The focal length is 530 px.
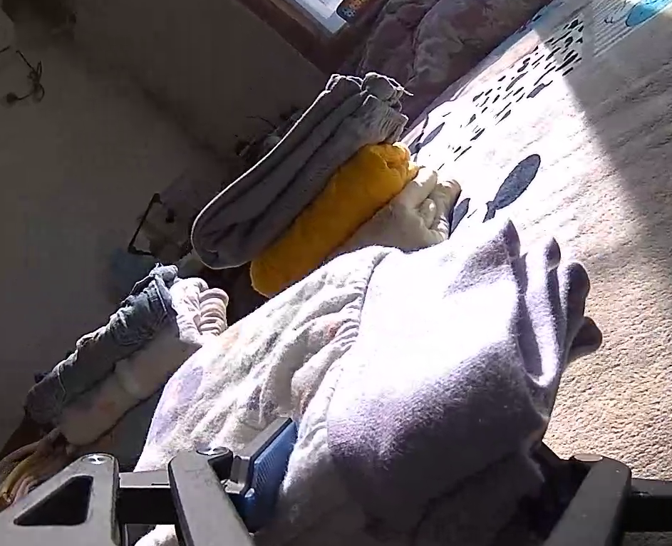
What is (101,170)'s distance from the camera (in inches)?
78.75

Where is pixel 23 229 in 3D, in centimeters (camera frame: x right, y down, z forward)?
(-115.3, -17.2, 170.4)

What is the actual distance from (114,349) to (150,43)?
1.993m

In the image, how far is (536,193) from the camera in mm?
367

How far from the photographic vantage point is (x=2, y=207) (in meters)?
1.691

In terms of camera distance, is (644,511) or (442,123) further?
(442,123)

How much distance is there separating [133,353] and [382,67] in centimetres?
127.3

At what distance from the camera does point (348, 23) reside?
1683 mm

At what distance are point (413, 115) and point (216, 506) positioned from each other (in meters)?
1.370

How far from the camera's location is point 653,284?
0.203m

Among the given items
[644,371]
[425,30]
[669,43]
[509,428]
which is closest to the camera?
[509,428]

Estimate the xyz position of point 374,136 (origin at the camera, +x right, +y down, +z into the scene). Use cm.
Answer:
(3.5, -13.2, 50.0)

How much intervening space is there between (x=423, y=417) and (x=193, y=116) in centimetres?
238.2

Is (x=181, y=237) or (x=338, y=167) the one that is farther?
(x=181, y=237)

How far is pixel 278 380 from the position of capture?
15.2 centimetres

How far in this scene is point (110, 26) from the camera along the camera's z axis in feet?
6.870

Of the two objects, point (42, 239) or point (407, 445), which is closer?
point (407, 445)

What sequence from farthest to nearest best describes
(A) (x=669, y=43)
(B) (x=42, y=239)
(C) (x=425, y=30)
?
(B) (x=42, y=239) → (C) (x=425, y=30) → (A) (x=669, y=43)

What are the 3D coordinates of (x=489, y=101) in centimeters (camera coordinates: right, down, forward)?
(23.5, -27.2, 78.1)

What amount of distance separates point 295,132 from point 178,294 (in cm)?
22.7

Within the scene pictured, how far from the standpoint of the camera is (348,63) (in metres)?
1.765

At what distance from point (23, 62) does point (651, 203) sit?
8.409 ft

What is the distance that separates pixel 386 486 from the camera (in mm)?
105
